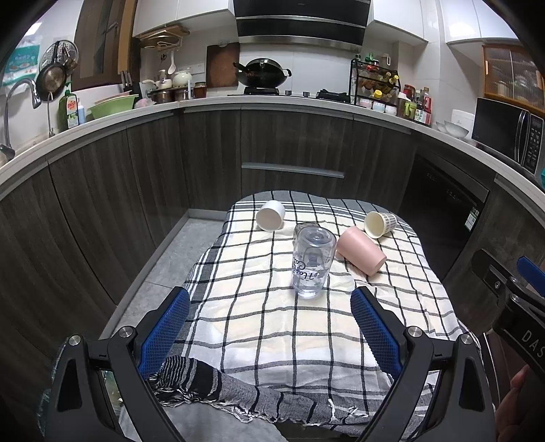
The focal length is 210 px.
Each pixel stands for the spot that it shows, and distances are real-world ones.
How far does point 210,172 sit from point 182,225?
1.375ft

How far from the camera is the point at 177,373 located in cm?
17.5

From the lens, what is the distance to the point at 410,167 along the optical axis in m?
0.983

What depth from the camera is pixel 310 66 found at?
1.176 metres

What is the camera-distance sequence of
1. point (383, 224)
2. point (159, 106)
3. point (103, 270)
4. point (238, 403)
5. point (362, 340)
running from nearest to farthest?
point (238, 403) → point (362, 340) → point (383, 224) → point (103, 270) → point (159, 106)

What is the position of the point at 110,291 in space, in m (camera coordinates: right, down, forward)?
(-0.672, 0.258, 0.662)

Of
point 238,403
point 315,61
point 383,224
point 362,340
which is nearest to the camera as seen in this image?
point 238,403

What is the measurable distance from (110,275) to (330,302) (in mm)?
834

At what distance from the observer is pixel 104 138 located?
0.531m

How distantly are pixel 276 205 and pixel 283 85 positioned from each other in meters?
1.286

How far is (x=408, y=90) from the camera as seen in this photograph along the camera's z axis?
3.181 ft

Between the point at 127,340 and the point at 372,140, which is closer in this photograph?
the point at 127,340

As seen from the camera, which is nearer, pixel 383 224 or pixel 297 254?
pixel 297 254

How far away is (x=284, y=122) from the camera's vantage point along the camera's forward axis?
985 mm

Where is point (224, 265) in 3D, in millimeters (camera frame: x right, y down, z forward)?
(-98, 74, 435)

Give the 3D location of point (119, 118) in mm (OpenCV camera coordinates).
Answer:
(-580, -432, 563)

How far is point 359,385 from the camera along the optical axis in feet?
0.810

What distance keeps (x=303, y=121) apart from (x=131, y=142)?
0.830m

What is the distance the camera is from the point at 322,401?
0.810 feet

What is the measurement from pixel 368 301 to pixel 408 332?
0.031 meters

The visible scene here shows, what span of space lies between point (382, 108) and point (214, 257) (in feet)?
4.449

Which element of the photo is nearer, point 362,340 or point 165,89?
point 362,340

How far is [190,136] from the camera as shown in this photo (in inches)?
42.29
